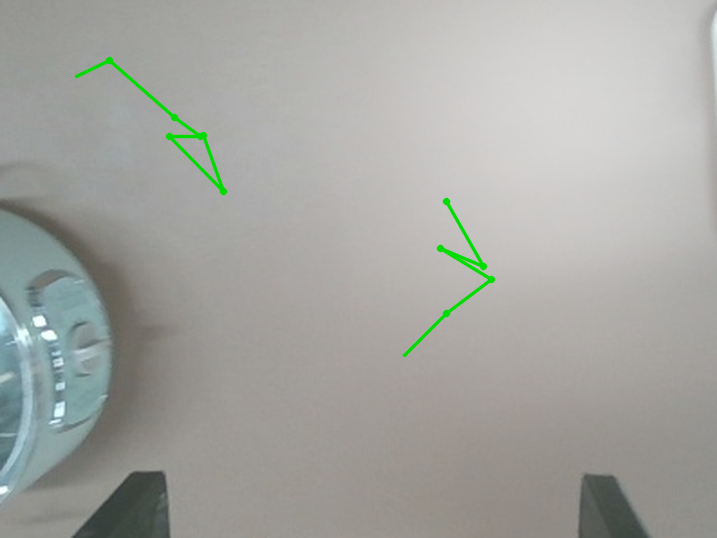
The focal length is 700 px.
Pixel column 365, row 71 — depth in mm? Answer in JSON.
{"value_mm": 588}
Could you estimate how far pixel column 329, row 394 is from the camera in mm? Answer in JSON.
{"value_mm": 634}
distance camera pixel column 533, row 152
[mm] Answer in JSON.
{"value_mm": 587}
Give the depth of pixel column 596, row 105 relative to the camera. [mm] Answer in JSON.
{"value_mm": 576}
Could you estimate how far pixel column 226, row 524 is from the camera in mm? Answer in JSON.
{"value_mm": 662}
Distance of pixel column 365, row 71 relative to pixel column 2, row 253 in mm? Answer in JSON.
{"value_mm": 315}
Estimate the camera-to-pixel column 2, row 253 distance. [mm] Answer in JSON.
{"value_mm": 539}
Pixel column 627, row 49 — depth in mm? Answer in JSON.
{"value_mm": 567}
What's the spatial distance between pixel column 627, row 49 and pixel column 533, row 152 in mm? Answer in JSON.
{"value_mm": 117}
